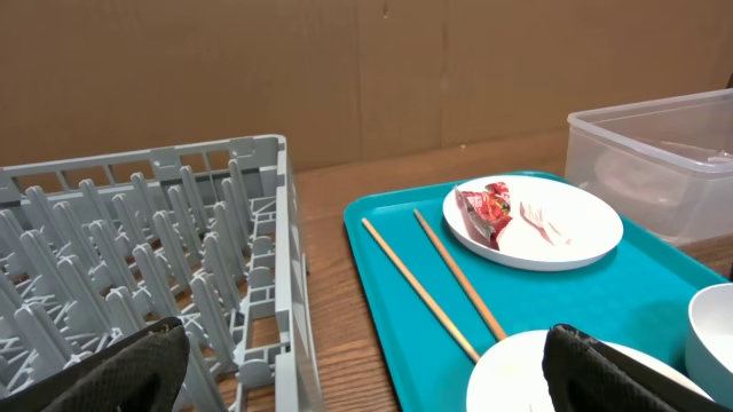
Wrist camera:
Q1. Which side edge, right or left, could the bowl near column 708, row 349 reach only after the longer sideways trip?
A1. left

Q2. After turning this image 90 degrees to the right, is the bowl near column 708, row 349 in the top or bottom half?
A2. bottom

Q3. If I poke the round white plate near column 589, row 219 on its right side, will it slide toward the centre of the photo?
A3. yes

